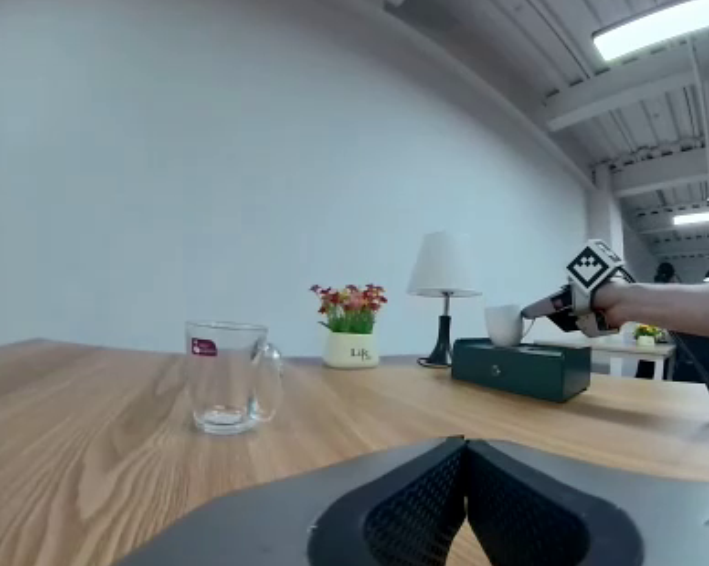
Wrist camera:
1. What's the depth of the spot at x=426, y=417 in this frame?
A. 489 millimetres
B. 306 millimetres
B. 306 millimetres
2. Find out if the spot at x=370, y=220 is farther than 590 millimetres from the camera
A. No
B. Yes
B. Yes
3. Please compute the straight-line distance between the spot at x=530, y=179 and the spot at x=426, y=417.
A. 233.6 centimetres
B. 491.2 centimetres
A. 233.6 centimetres
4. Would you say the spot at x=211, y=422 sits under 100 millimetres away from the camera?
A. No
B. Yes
A. No
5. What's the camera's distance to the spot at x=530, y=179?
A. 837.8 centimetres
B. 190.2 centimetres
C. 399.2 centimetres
B. 190.2 centimetres
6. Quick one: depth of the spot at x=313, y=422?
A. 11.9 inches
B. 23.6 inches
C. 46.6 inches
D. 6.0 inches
A. 11.9 inches
